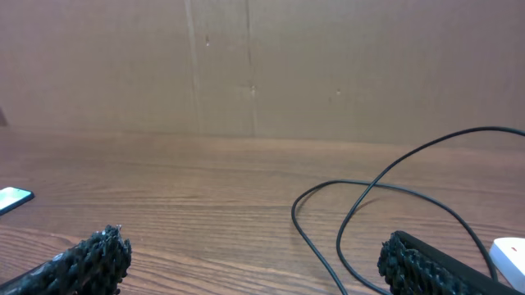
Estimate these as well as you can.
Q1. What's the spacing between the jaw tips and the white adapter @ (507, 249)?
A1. Looks like 13.1in.

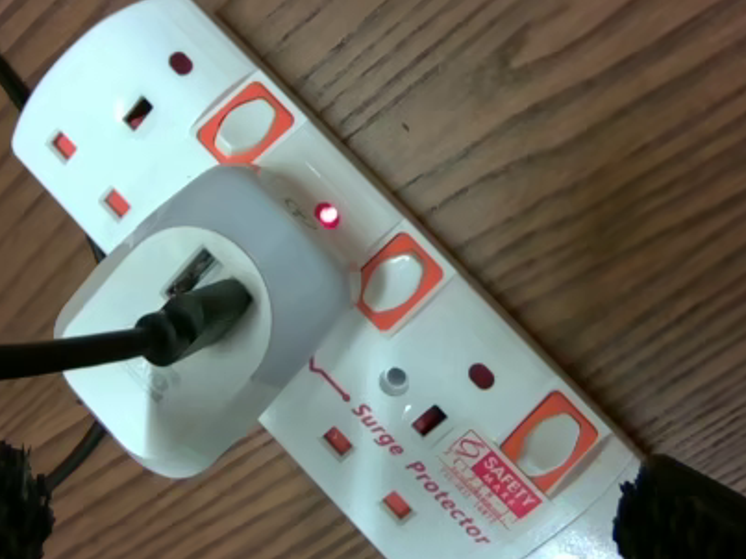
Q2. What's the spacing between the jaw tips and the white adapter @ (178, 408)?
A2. Looks like 1.8in.

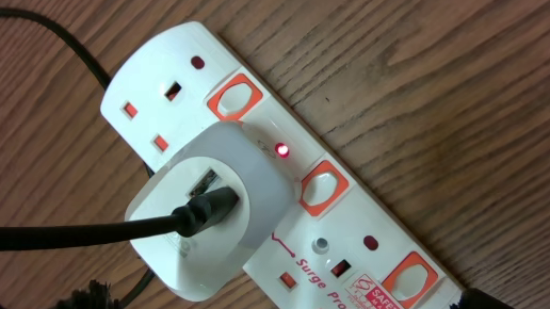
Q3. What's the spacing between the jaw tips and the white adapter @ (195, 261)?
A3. Looks like 1.8in.

